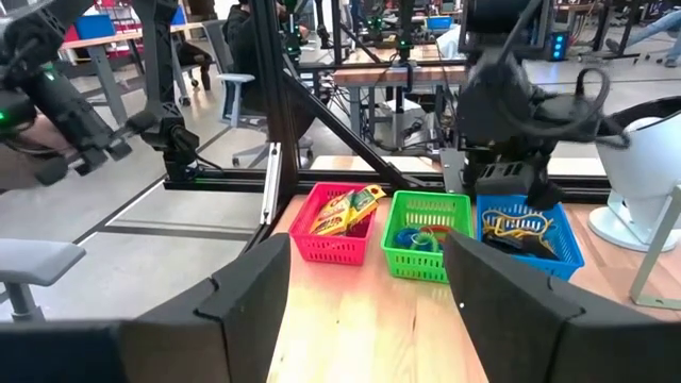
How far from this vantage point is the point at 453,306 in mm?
414

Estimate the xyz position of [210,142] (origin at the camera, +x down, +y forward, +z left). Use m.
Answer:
(-0.441, 3.225, 1.207)

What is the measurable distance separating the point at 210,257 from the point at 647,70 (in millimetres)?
5429

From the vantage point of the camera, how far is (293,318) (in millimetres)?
416

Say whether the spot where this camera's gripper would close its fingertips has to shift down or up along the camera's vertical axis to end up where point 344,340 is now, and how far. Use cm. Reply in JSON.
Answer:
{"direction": "down", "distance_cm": 15.0}

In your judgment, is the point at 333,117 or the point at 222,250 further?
the point at 222,250

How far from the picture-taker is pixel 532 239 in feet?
1.49

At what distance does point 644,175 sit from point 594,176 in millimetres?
218

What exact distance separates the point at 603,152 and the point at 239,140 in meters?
3.04

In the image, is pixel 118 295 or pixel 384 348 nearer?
pixel 384 348

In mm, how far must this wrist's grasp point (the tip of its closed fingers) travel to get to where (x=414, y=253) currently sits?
335

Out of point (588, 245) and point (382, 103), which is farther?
point (382, 103)

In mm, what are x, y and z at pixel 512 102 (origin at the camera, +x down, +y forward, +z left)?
(-78, 311, -157)

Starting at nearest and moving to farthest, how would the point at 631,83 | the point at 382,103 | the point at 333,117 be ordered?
1. the point at 333,117
2. the point at 382,103
3. the point at 631,83

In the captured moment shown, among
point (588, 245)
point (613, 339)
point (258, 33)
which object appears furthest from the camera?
point (258, 33)

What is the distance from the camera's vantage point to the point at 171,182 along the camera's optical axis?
732mm

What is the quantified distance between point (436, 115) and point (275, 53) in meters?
1.85

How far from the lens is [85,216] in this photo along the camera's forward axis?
90.16 inches

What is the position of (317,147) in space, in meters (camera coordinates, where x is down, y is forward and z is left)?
(-0.304, 2.513, 0.157)

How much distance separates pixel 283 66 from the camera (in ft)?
1.90

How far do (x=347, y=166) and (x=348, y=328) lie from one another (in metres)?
0.44

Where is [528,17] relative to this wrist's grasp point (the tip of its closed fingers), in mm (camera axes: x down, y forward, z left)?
(-175, 203, -162)

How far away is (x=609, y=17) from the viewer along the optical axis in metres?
4.48

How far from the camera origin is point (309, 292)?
45.3 cm

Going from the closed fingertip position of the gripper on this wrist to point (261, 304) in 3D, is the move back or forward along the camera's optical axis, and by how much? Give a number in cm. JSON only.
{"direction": "back", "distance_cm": 3.1}

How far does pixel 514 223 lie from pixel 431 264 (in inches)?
6.01

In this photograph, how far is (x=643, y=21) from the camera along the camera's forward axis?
4309 mm
